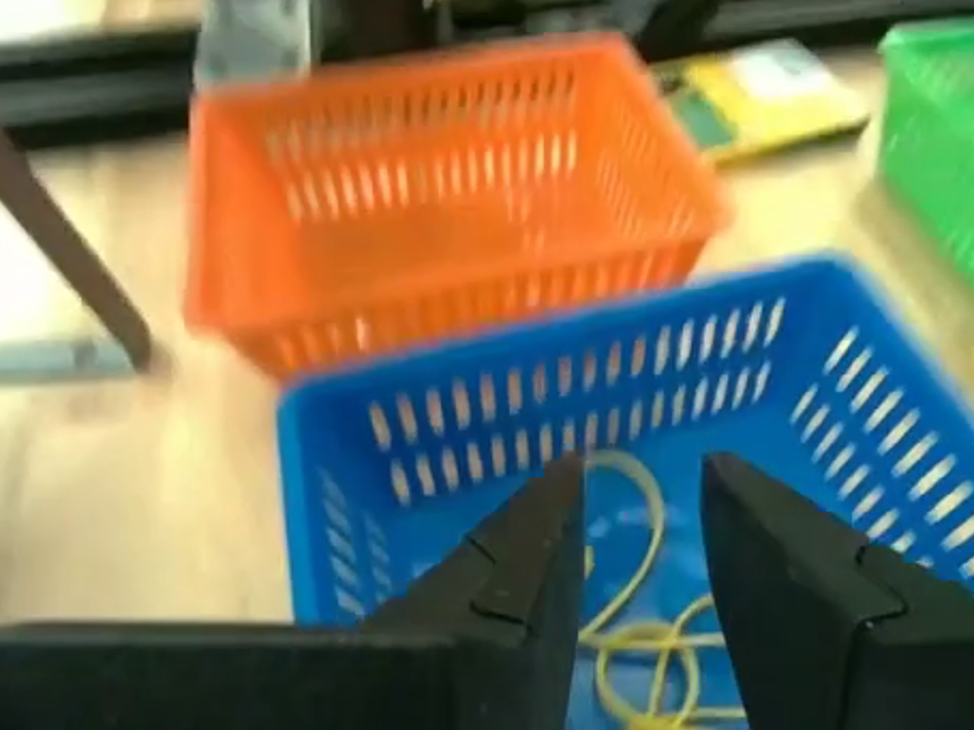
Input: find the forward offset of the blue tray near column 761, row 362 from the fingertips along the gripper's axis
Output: Approximately 0.099 meters.
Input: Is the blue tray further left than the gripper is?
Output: Nope.
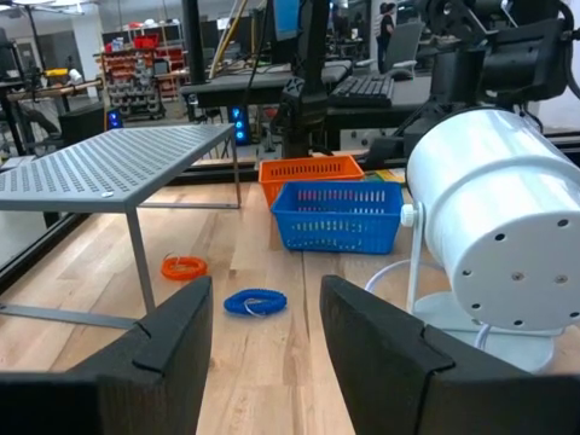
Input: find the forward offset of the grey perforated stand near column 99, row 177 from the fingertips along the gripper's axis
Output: Approximately 0.289 meters.
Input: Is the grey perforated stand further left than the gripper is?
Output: Yep.
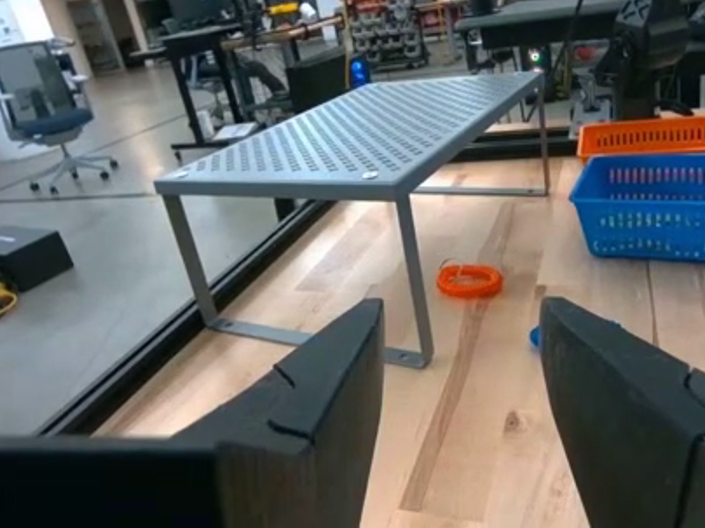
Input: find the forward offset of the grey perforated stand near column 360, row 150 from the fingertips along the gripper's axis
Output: Approximately 0.305 meters.
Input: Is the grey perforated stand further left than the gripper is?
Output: Yep.
